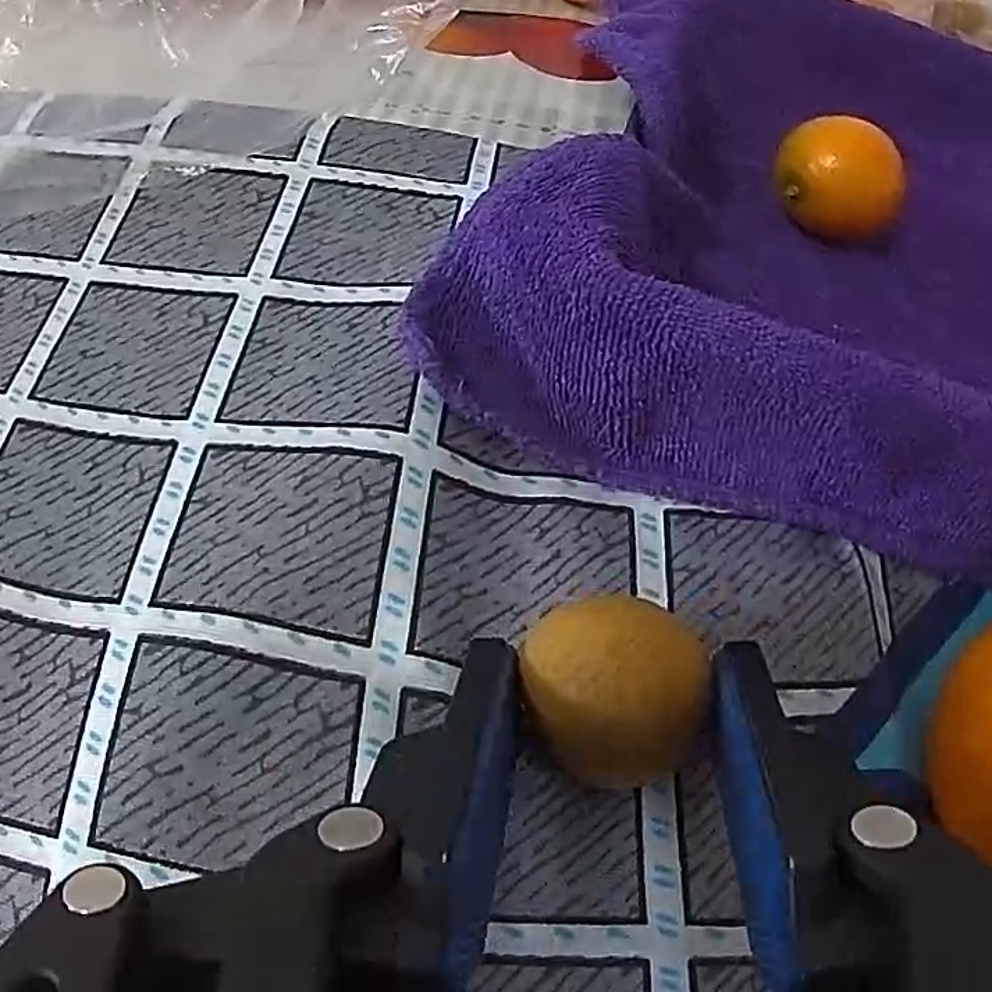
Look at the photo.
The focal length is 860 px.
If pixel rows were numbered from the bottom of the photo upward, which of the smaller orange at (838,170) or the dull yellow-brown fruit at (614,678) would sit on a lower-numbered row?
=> the dull yellow-brown fruit
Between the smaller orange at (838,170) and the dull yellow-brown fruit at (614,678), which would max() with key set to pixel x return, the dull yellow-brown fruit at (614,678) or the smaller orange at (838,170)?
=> the smaller orange
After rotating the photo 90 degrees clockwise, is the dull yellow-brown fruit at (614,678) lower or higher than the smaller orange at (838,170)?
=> higher
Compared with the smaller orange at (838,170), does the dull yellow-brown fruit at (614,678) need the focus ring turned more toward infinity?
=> no
